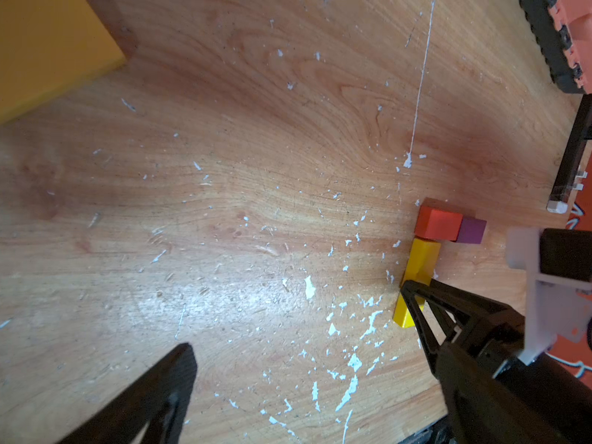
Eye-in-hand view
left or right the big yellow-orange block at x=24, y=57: left
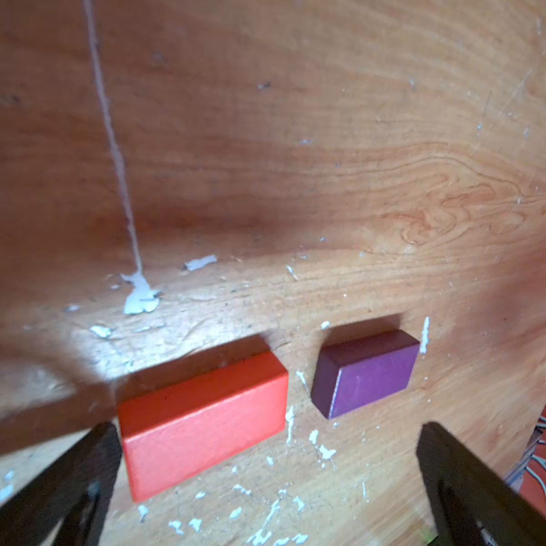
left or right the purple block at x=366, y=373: right
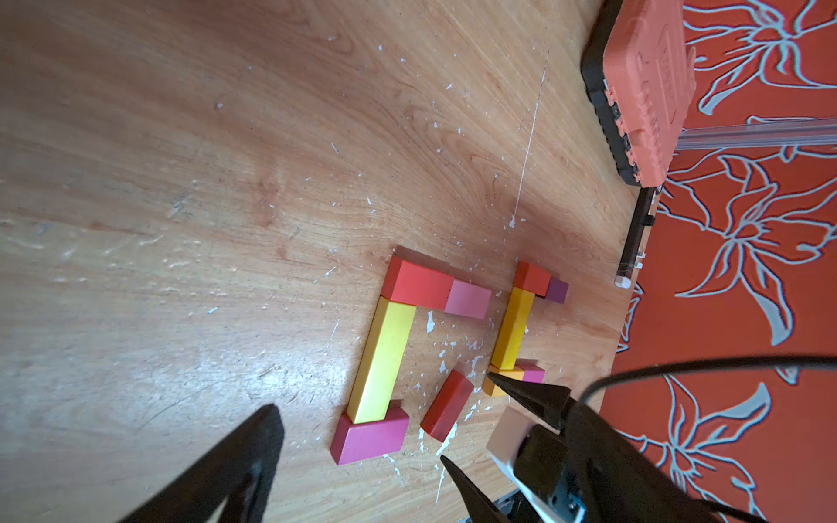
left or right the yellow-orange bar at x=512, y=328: right
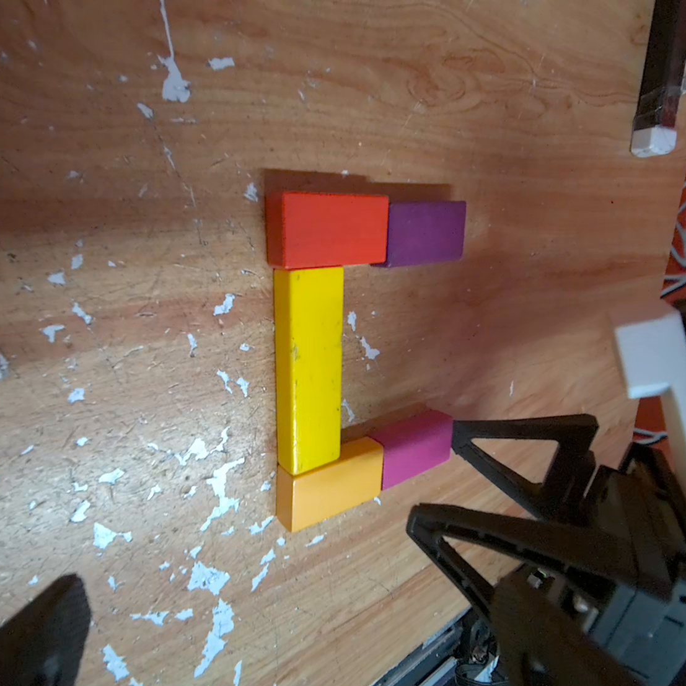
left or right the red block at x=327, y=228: right
